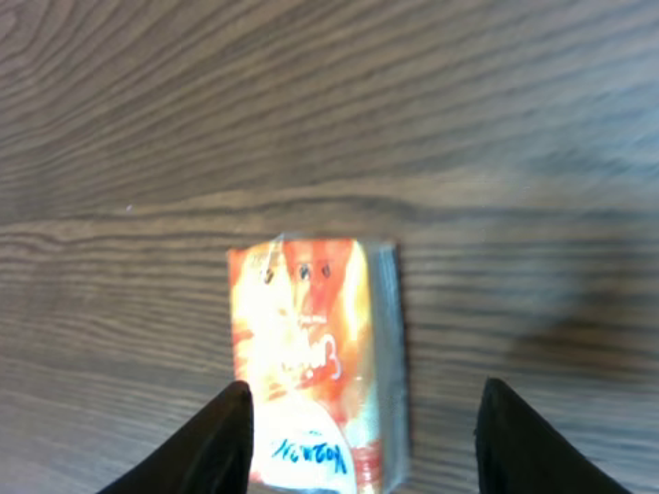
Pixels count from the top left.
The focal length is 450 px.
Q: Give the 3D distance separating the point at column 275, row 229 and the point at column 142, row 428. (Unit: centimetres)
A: Approximately 11.8 cm.
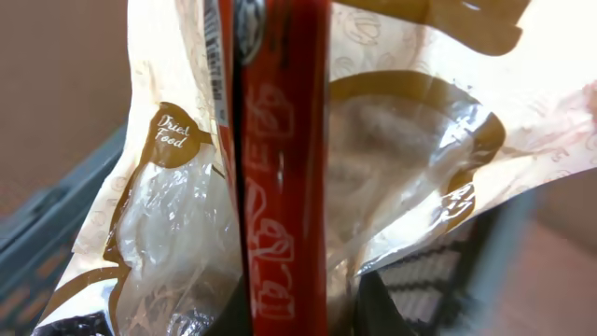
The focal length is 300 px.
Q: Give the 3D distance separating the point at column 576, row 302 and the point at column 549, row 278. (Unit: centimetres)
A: Approximately 4.3 cm.
